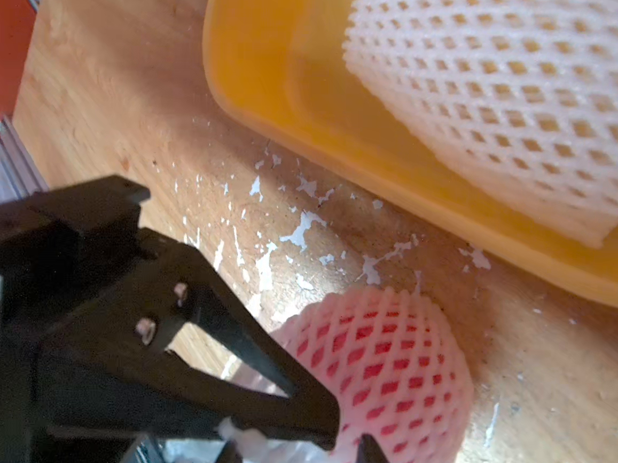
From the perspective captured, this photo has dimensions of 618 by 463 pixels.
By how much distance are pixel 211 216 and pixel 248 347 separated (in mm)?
174

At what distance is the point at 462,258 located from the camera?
0.176m

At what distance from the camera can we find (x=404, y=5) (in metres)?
0.155

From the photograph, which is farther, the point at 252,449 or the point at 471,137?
the point at 471,137

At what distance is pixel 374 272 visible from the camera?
0.201 m

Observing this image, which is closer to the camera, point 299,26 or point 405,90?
point 405,90

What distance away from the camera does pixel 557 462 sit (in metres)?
0.148

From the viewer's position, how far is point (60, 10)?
476 millimetres

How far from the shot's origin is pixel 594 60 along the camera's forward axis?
0.374 ft

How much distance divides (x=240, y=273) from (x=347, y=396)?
153mm

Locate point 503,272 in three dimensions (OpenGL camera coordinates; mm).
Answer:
(89, -18, -166)

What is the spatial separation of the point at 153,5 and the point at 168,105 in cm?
10.0

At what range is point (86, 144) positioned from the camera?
0.415 m

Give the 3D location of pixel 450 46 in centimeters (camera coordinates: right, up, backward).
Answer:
(5.3, 6.5, -14.1)

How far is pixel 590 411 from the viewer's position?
0.144 metres

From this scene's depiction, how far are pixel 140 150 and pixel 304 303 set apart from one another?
230mm

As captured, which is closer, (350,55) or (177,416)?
(177,416)

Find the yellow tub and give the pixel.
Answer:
(354, 177)
